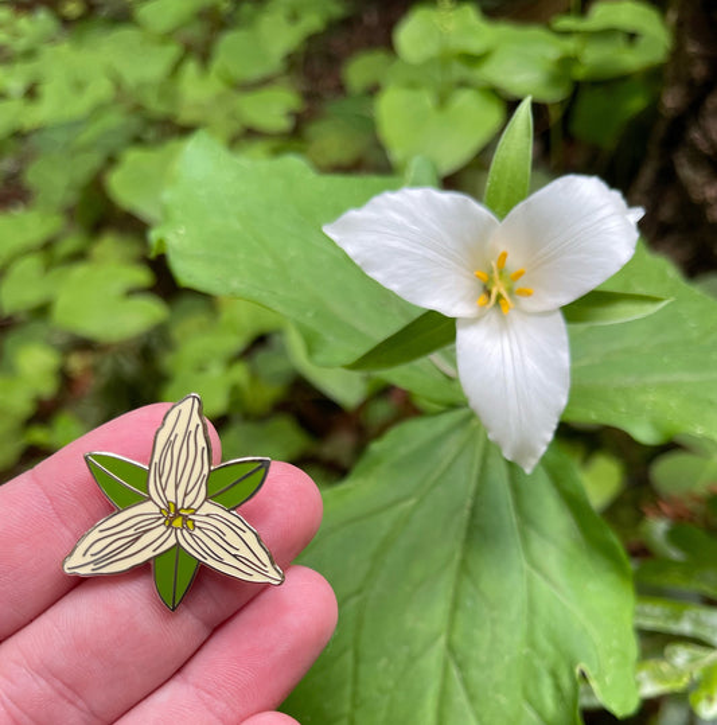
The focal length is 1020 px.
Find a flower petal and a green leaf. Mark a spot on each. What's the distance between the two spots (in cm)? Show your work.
Flower petal: pixel (420, 245), depth ~ 20.6 cm
Green leaf: pixel (466, 588), depth ~ 23.6 cm
Gap in the image plane ~ 7.7 cm
Depth gap = 23.6 - 20.6 = 3.0 cm
Distance = sqrt(gap in the image plane**2 + depth gap**2) = sqrt(7.7**2 + 3.0**2) = 8.3 cm
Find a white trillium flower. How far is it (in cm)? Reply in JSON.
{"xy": [498, 288], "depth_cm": 21.4}
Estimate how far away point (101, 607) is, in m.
0.22
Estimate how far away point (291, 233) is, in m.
0.26
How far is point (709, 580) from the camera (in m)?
0.28
